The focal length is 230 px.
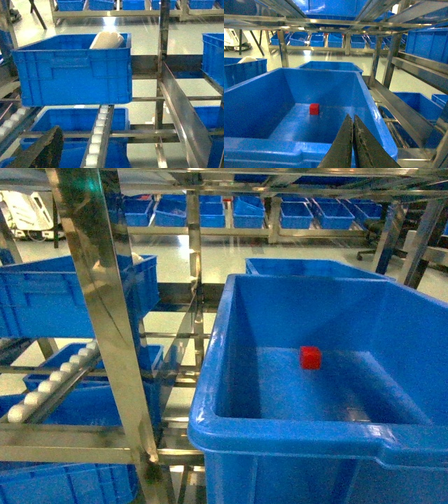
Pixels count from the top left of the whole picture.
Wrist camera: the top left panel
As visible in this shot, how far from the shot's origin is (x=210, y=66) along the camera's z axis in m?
0.893

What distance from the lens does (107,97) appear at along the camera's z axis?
66.8 cm

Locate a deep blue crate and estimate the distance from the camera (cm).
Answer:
(72, 69), 64.5 cm

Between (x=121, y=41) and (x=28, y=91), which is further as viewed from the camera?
(x=121, y=41)

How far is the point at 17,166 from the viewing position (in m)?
0.079

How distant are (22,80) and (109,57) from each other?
246 millimetres

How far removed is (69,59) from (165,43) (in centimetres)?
49.5

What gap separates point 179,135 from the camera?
62.0cm

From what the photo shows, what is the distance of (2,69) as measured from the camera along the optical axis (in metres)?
0.985

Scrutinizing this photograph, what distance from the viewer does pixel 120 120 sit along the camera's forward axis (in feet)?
3.820

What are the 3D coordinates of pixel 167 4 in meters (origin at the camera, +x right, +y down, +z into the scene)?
(0.216, -0.314, 0.905)

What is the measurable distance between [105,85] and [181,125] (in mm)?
235

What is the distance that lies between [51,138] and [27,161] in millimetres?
13

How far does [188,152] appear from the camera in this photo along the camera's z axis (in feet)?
1.714

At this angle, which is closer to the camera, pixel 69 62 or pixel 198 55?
pixel 69 62

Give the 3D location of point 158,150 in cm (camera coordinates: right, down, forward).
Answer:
(23.0, 32.9, 113.5)

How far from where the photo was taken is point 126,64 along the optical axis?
63.1 centimetres

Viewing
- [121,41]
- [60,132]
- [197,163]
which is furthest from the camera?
[121,41]
